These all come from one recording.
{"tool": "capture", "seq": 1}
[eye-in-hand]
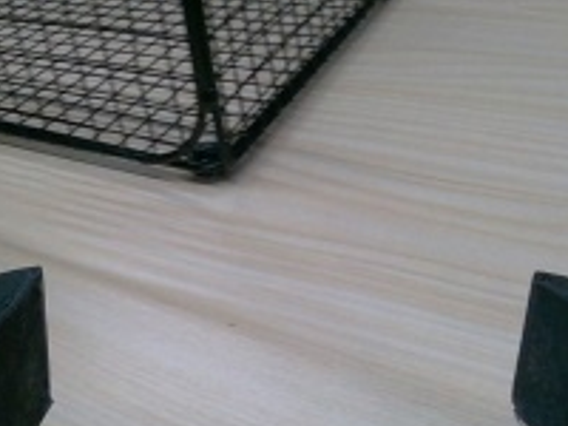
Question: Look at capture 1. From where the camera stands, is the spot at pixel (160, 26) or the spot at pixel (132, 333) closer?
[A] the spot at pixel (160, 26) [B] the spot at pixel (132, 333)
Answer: B

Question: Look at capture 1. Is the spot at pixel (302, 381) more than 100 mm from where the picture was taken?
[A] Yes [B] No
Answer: A

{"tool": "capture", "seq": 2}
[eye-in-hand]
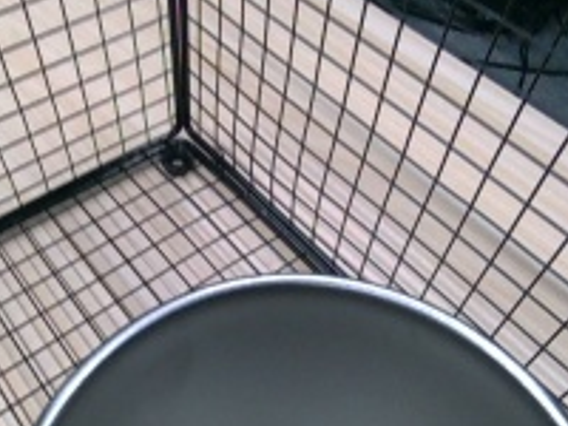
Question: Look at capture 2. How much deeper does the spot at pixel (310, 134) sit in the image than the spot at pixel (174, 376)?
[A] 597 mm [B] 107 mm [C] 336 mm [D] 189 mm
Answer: D

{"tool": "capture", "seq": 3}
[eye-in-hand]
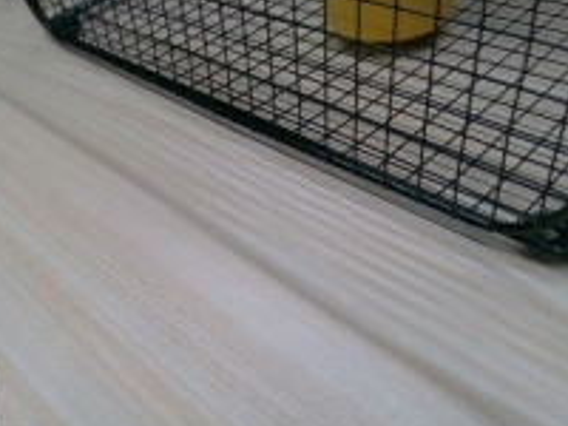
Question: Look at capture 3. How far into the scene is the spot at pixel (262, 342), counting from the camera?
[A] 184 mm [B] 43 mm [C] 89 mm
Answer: A

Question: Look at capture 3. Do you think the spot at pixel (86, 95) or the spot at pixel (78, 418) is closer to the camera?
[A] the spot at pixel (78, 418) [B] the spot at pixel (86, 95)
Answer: A

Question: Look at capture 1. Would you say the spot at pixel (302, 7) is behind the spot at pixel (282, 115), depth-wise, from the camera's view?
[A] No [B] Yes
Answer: B

